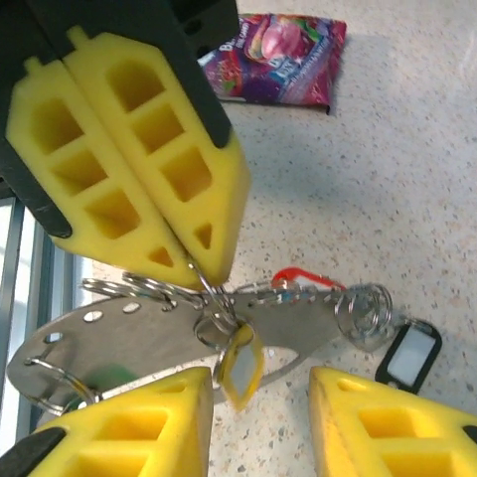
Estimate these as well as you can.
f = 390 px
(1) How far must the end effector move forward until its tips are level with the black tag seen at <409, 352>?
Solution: 9.2 centimeters
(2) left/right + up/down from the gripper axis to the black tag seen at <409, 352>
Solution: 8.1 centimeters right / 7.2 centimeters down
